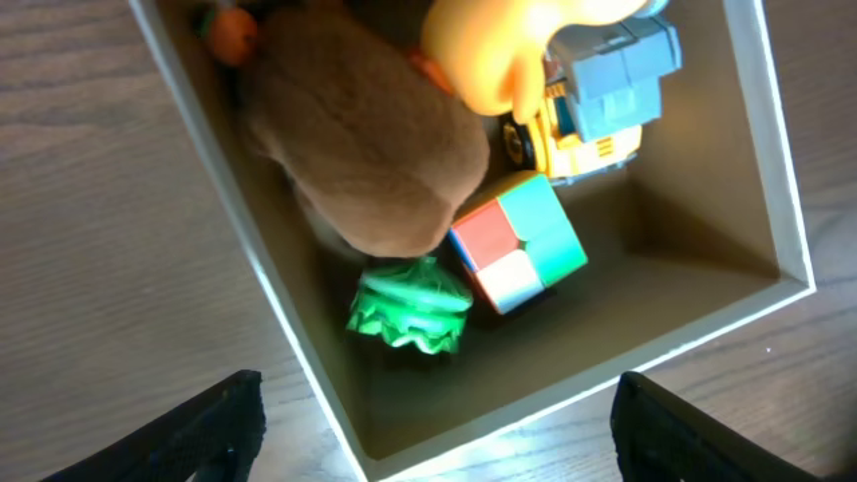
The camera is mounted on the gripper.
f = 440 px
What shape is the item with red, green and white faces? It is shaped like a cube.
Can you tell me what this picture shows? An open box on a wooden surface holds a colorful cube, a toy truck, a brown plush-looking object, a shiny green item and a smooth yellow object, with two dark gripper fingers at the bottom of the view.
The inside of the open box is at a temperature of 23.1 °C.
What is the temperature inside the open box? 23.1 °C
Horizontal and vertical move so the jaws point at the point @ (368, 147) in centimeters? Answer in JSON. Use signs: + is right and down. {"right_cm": -2.1, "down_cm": -3.5}
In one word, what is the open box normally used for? Storage
